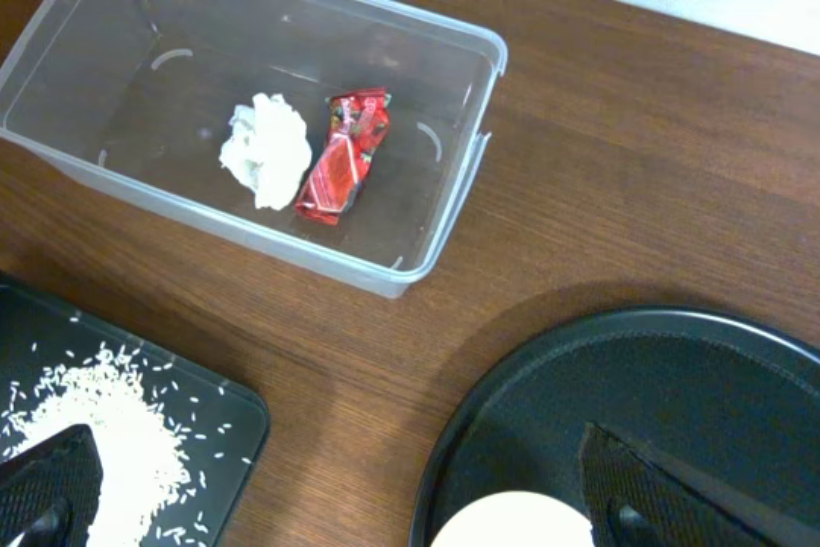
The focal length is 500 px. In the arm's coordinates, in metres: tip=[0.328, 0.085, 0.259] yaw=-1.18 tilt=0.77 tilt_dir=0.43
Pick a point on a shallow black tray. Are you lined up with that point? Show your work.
Shallow black tray: at (684, 377)
Going straight down, the gripper lands at: (353, 438)
Offset right in the picture ≈ 0.239 m
Offset up in the picture ≈ 0.043 m
Picture right, in the arm's axes = (cos(yaw), sin(yaw)) = (cos(-1.18), sin(-1.18)) = (0.381, -0.925)
Picture up, in the arm's axes = (-sin(yaw), cos(yaw)) = (0.925, 0.381)
Move = offset right × picture right + offset up × picture up = 0.239 × (0.381, -0.925) + 0.043 × (0.925, 0.381) = (0.131, -0.205) m
New position = tip + move = (0.328, 0.085) + (0.131, -0.205) = (0.459, -0.120) m
Length of the move = √(0.131² + (-0.205)²) = 0.243 m
Lined up (within 0.02 m)? 0.243 ≥ 0.02, so no
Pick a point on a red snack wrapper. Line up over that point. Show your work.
Red snack wrapper: at (360, 108)
Going straight down, the gripper lands at: (353, 438)
Offset right in the picture ≈ 0.004 m
Offset up in the picture ≈ 0.252 m
Picture right, in the arm's axes = (cos(yaw), sin(yaw)) = (cos(-1.18), sin(-1.18)) = (0.381, -0.925)
Picture up, in the arm's axes = (-sin(yaw), cos(yaw)) = (0.925, 0.381)
Move = offset right × picture right + offset up × picture up = 0.004 × (0.381, -0.925) + 0.252 × (0.925, 0.381) = (0.235, 0.092) m
New position = tip + move = (0.328, 0.085) + (0.235, 0.092) = (0.563, 0.177) m
Length of the move = √(0.235² + 0.092²) = 0.252 m
Lined up before moving (within 0.02 m)? 0.252 ≥ 0.02, so no
